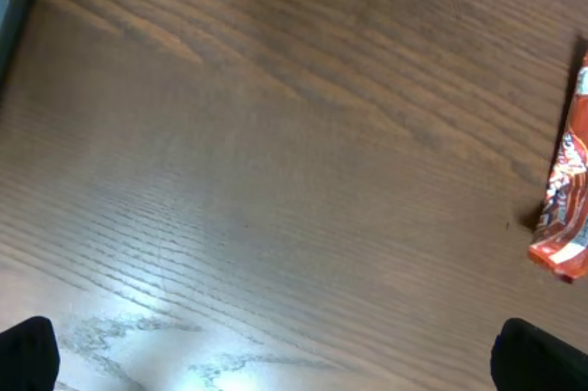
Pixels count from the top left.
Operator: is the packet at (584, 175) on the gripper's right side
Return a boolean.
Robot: True
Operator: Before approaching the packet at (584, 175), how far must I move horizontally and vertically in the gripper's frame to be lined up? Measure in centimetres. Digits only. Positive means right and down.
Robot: (22.4, 6.6)
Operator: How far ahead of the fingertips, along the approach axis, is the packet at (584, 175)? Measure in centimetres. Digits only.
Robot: 22.4
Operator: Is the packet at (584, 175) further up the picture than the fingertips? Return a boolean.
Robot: True
